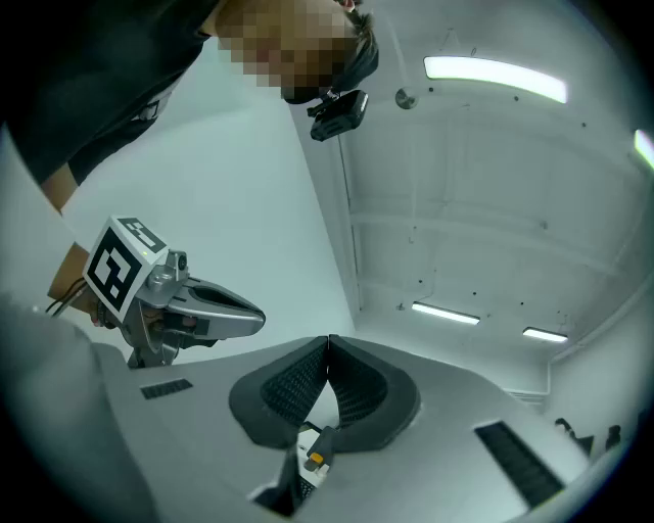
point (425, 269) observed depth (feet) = 8.3
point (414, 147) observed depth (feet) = 5.0
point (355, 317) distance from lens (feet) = 12.9
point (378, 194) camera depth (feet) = 7.2
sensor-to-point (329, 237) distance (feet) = 7.8
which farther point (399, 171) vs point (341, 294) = point (341, 294)
